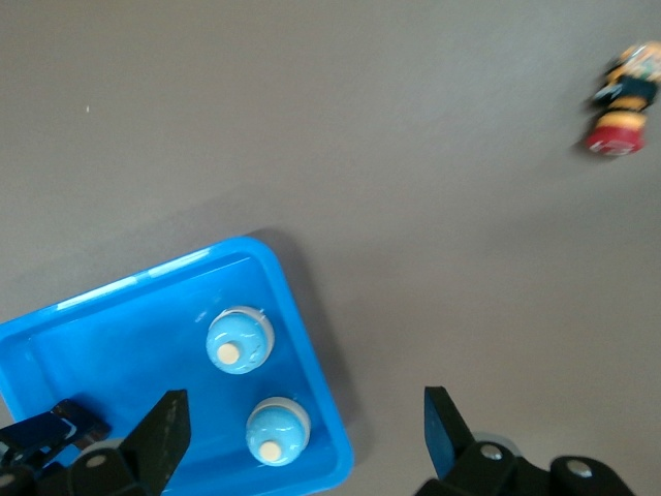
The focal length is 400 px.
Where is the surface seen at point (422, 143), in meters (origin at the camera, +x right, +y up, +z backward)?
(0.080, 0.095, -0.355)

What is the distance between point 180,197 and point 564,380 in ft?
1.339

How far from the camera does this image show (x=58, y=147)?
0.394 m

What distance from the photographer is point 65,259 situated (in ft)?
1.357

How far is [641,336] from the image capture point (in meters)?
0.361

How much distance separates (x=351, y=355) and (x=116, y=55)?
1.198 ft

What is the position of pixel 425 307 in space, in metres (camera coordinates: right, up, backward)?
(0.087, -0.055, -0.379)

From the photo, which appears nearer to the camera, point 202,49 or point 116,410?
point 202,49

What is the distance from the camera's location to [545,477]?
0.100 m

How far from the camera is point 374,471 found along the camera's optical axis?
41.4cm

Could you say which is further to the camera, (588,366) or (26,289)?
(26,289)

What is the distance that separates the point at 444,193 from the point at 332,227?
0.107 metres

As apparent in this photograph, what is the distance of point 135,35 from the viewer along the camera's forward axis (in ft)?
1.208

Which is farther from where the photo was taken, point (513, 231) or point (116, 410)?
point (116, 410)

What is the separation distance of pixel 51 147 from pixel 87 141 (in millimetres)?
40

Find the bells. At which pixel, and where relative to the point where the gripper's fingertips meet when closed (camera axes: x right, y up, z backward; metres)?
[239,339], offset (-0.074, -0.022, -0.198)

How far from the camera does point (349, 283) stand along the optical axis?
384mm

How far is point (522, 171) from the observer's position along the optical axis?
1.145 ft
